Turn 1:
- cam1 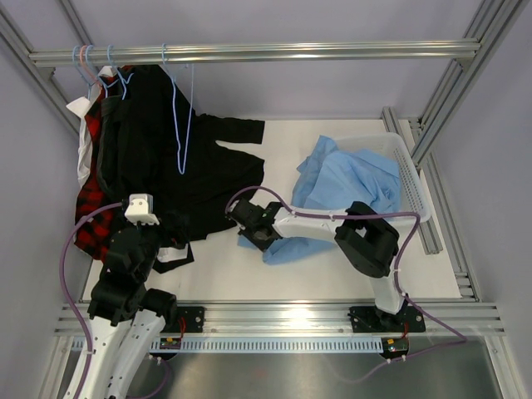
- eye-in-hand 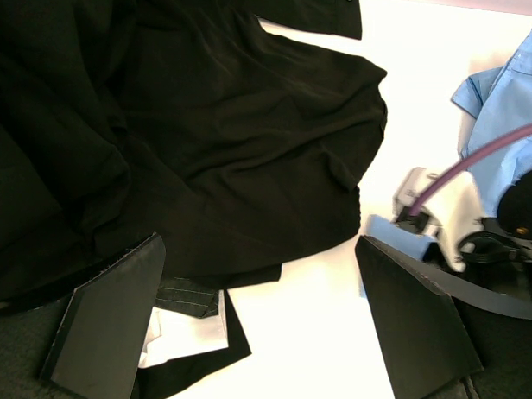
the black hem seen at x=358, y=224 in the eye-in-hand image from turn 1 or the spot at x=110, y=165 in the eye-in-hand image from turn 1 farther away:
the black hem seen at x=358, y=224 in the eye-in-hand image from turn 1
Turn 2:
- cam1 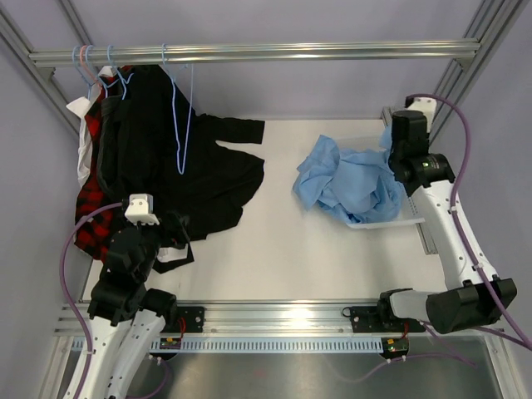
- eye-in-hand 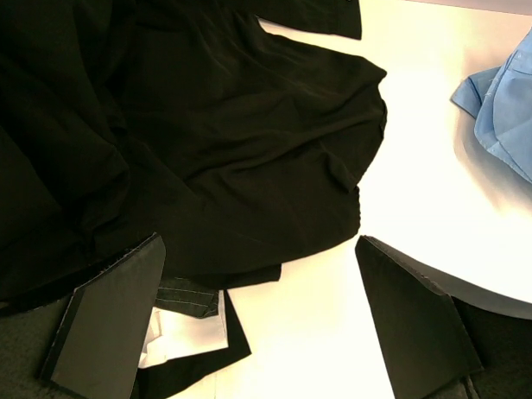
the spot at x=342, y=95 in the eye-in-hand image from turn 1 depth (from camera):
0.461 metres
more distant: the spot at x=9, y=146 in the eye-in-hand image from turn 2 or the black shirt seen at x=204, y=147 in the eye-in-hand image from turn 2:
the black shirt seen at x=204, y=147 in the eye-in-hand image from turn 2
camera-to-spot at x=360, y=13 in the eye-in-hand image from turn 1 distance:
0.578 metres
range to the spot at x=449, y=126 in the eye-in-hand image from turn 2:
0.500 metres
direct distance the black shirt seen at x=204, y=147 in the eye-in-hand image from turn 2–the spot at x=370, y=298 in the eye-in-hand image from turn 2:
0.269 metres
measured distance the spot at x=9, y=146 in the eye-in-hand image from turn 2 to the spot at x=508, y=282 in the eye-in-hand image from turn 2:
0.495 metres
